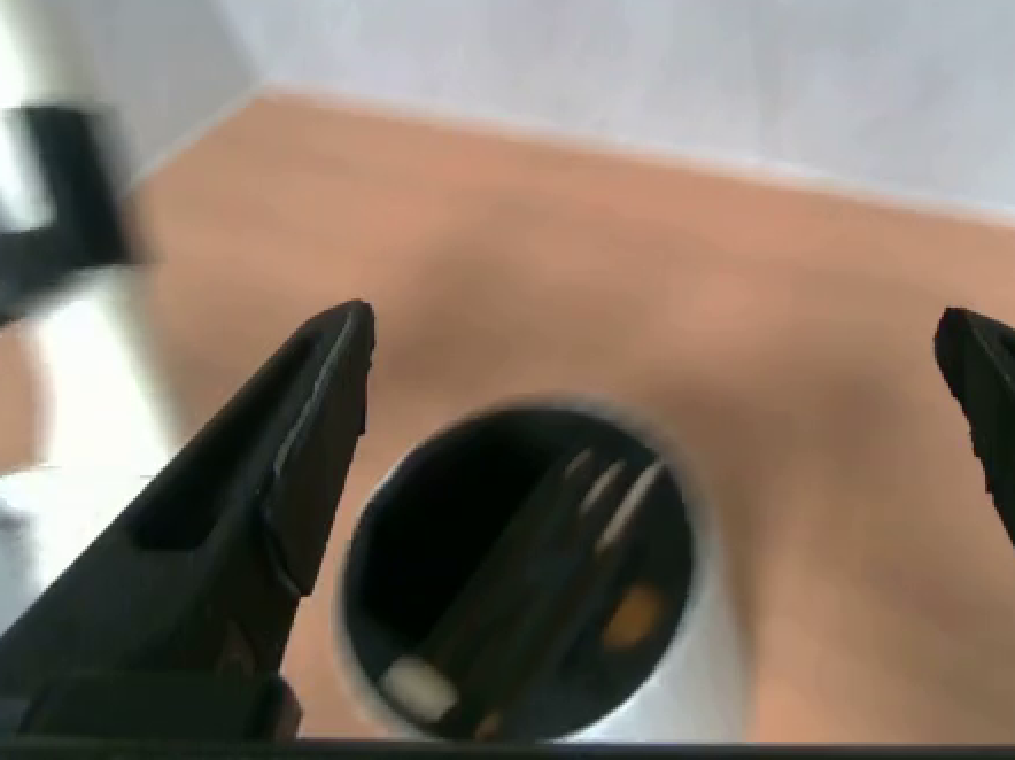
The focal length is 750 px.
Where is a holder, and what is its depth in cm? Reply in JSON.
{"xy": [561, 621], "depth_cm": 26.3}
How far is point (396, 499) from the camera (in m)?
0.31
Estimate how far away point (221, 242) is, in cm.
87.4
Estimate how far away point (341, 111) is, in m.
0.99
